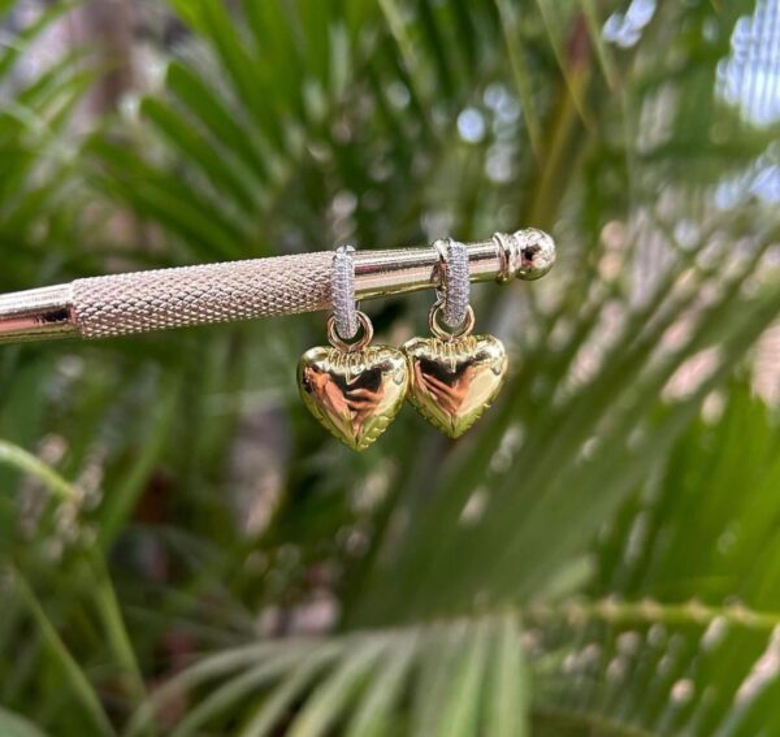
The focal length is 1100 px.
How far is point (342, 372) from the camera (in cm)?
15.1
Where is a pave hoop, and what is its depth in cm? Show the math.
Position in the image: (345, 293)
Endpoints: (342, 246), (346, 339)
Span in the image = sqrt((346 - 342)^2 + (339 - 246)^2) = 93 px
Actual span ≈ 1.2 cm
Depth = focal length * actual span / span in the image = 1100 * 1.2 / 93 = 14.2 cm
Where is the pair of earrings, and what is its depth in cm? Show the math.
Position in the image: (407, 371)
Endpoints: (300, 394), (498, 339)
Span in the image = sqrt((498 - 300)^2 + (394 - 339)^2) = 205 px
Actual span ≈ 2.8 cm
Depth = focal length * actual span / span in the image = 1100 * 2.8 / 205 = 15.0 cm
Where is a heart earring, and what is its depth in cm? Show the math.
Position in the image: (352, 371)
Endpoints: (339, 248), (360, 449)
Span in the image = sqrt((360 - 339)^2 + (449 - 248)^2) = 202 px
Actual span ≈ 2.8 cm
Depth = focal length * actual span / span in the image = 1100 * 2.8 / 202 = 15.2 cm
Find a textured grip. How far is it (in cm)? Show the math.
Position in the image: (202, 294)
Endpoints: (74, 310), (329, 278)
Span in the image = sqrt((329 - 74)^2 + (310 - 278)^2) = 257 px
Actual span ≈ 3.2 cm
Depth = focal length * actual span / span in the image = 1100 * 3.2 / 257 = 13.7 cm
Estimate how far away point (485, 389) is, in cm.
15.4
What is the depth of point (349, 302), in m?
0.14
